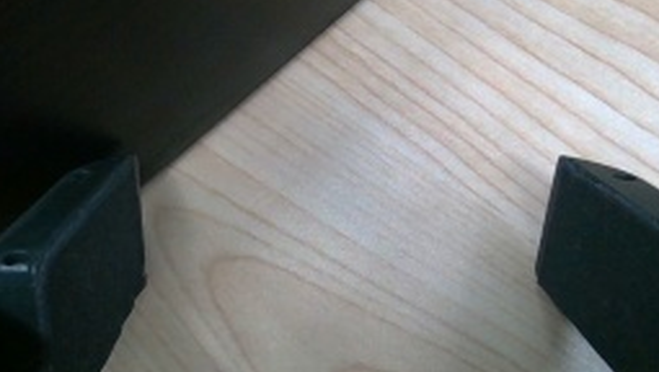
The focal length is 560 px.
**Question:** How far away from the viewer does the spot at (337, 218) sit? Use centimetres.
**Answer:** Approximately 10.9 cm

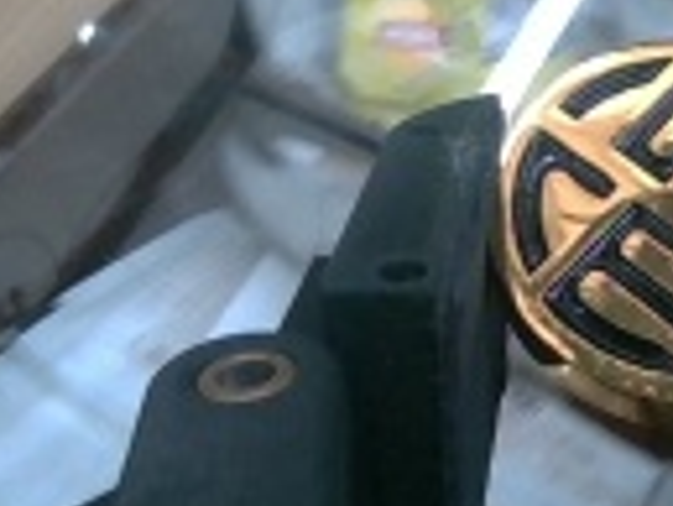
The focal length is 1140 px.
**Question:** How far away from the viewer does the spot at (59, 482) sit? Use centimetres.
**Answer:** Approximately 20.0 cm

